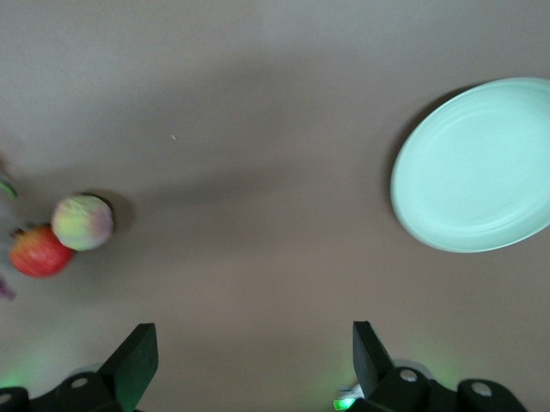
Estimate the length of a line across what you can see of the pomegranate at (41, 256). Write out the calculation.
Actual size ≈ 8.0 cm
Endpoints: (19, 233), (57, 273)
Size in the image = √((57 − 19)² + (273 − 233)²) = 55 px
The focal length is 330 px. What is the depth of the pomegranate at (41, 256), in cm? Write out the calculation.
Distance from the camera = focal length × actual size / size in the image = 330 × 8.0 / 55 = 48.0 cm
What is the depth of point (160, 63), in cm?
39.6
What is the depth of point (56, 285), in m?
0.588
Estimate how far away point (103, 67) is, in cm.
40.4
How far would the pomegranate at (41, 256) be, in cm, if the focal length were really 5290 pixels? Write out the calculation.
Distance from the camera = focal length × actual size / size in the image = 5290 × 8.0 / 55 = 769.5 cm
